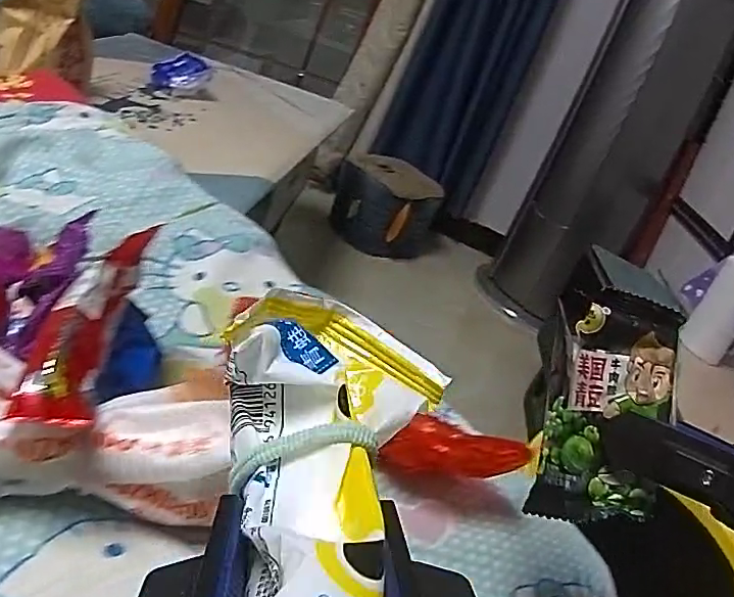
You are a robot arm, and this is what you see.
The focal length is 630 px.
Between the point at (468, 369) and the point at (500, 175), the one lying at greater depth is the point at (500, 175).
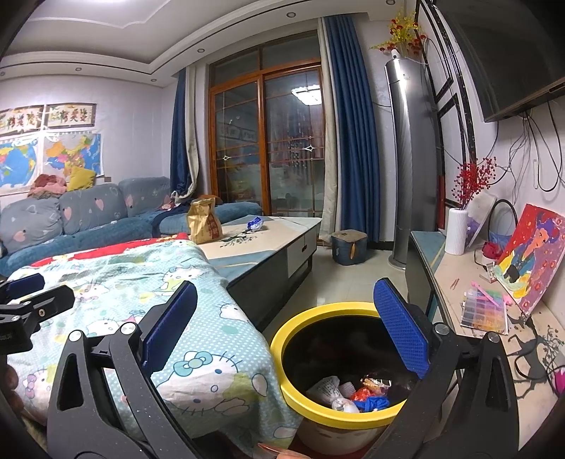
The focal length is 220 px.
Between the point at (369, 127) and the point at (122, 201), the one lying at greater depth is the point at (122, 201).
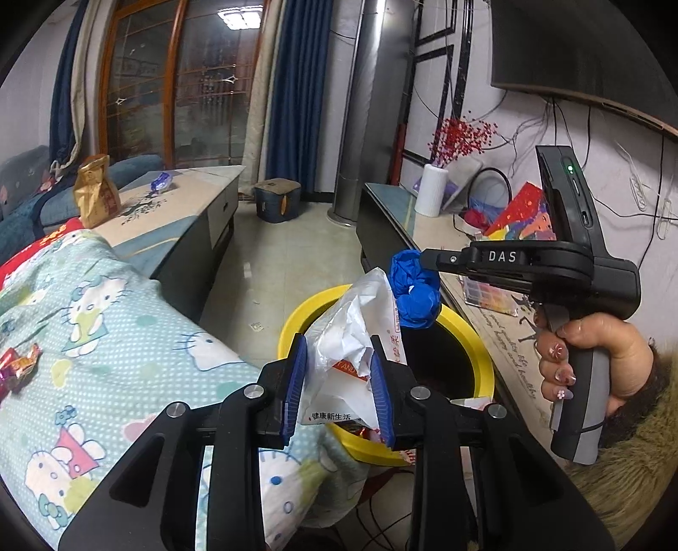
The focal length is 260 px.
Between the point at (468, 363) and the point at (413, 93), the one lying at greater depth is the point at (413, 93).
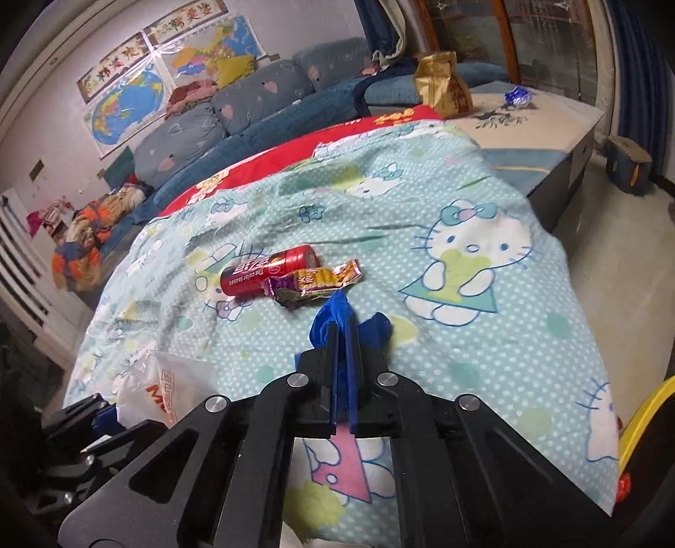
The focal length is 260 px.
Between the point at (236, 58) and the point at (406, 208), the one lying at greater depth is the point at (236, 58).
